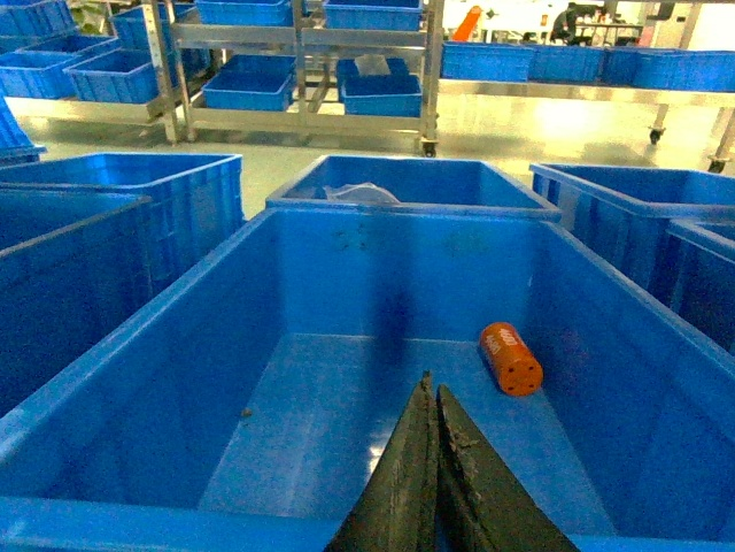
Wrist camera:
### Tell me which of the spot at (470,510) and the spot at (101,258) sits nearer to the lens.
The spot at (470,510).

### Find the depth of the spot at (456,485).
7.2 centimeters.

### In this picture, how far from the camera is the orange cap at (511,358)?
45.0 centimeters.

